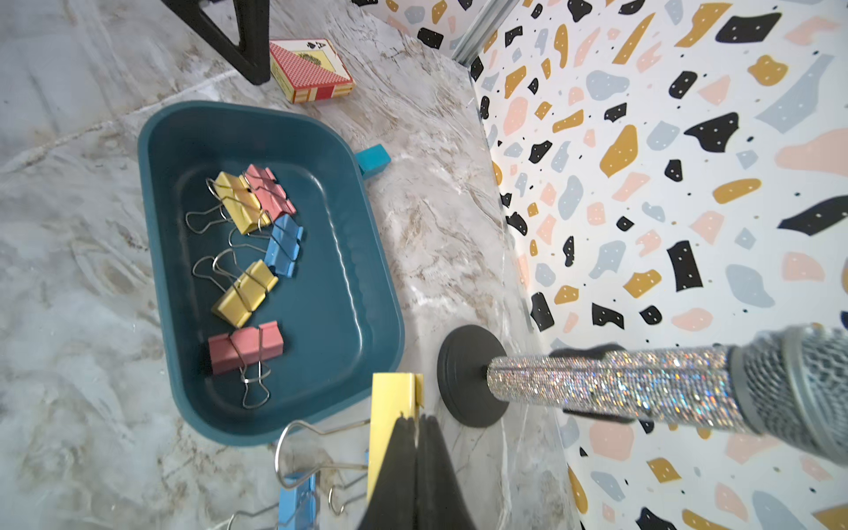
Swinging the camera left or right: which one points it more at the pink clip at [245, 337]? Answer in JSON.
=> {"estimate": "left"}
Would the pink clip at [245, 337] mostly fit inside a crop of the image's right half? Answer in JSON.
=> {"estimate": "no"}
